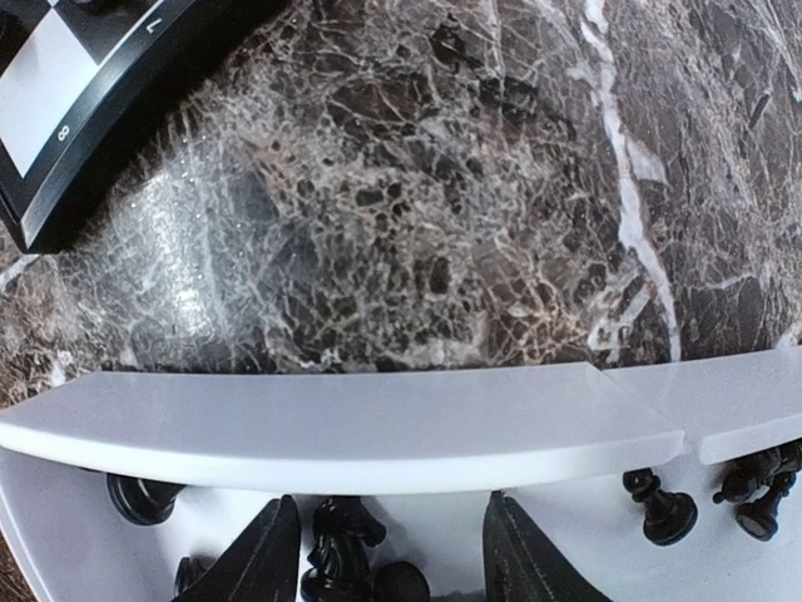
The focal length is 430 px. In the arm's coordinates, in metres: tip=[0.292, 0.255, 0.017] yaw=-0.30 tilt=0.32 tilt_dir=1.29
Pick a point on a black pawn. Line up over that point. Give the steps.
Black pawn: at (672, 513)
Spot straight below the gripper: (391, 516)
Gap right in the picture ≈ 0.071 m
Gap up in the picture ≈ -0.001 m
Picture right, in the arm's axes = (cos(yaw), sin(yaw)) = (cos(-0.30), sin(-0.30)) = (0.955, -0.296)
Picture up, in the arm's axes = (-sin(yaw), cos(yaw)) = (0.296, 0.955)
Move = gap right * picture right + gap up * picture up = 0.071 * (0.955, -0.296) + (-0.001) * (0.296, 0.955) = (0.068, -0.022) m
New position = tip + move = (0.292, 0.255) + (0.068, -0.022) = (0.360, 0.233) m
Length of the move = sqrt(0.068^2 + (-0.022)^2) = 0.071 m
Lined up before moving (within 0.02 m)? 0.071 >= 0.02, so no
